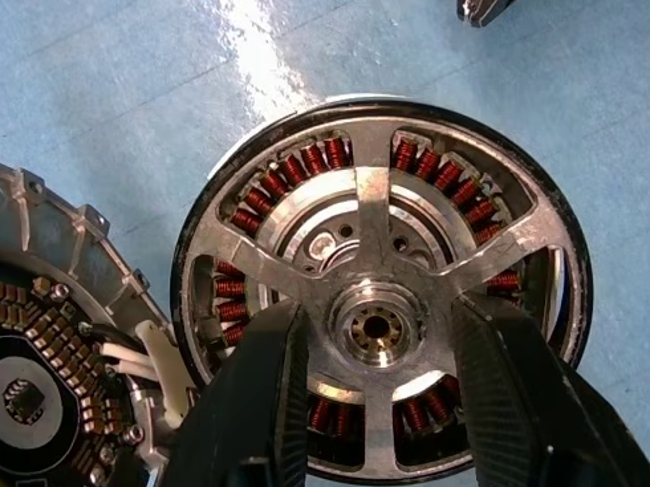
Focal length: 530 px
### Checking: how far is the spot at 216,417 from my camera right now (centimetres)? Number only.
6.7

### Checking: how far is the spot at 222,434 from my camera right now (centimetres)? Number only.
6.4

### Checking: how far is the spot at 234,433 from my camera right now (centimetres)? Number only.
6.4

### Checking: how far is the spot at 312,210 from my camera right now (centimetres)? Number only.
10.8

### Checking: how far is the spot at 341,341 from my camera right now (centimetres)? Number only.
10.0

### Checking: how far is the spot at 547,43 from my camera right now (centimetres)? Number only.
17.3

